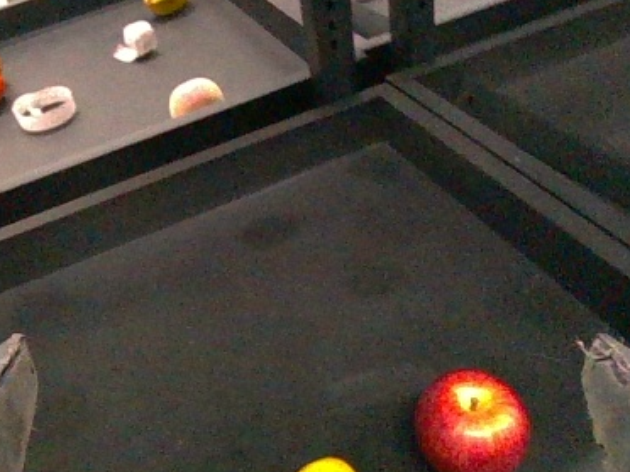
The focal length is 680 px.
true distance the dark table at pixel (202, 293) to the red apple at pixel (473, 427): 327 mm
spatial distance the spot at (480, 317) to the spot at (488, 447): 181 mm
measured depth of the dark table at pixel (202, 293): 714 mm
distance from the spot at (87, 334) to the spot at (5, 21): 917 mm
camera proximity the red apple at pixel (473, 427) vs the spot at (5, 21): the red apple at pixel (473, 427)
camera-to-spot at (87, 334) distance: 686 mm
